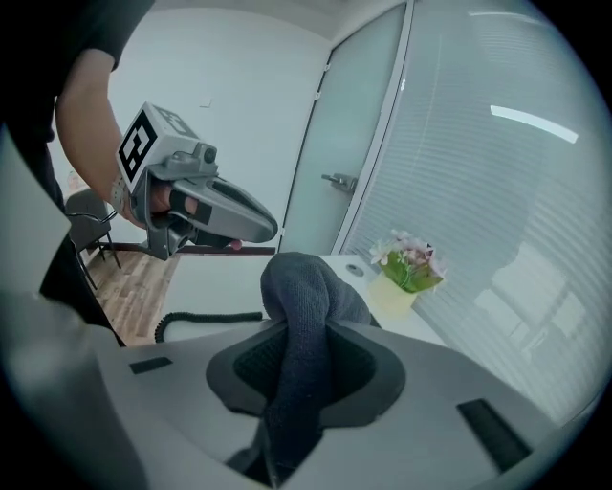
Comparing the cloth at (298, 315) and the surface at (436, 180), the more distant object is the surface at (436, 180).
The camera is separated from the surface at (352, 136) by 62.6cm.
Measured from the camera, the closer of the surface at (400, 189) and the surface at (276, 175) is the surface at (400, 189).
In camera coordinates, the surface at (227, 268) has a depth of 31.4cm.
Checking the surface at (399, 252) against the surface at (297, 144), the farther from the camera turns out to be the surface at (297, 144).
The distance from the surface at (436, 180) to the cloth at (298, 315) is 51.5cm.
Measured in 3D, the distance from the surface at (276, 175) to the surface at (352, 136) is 84.8cm.
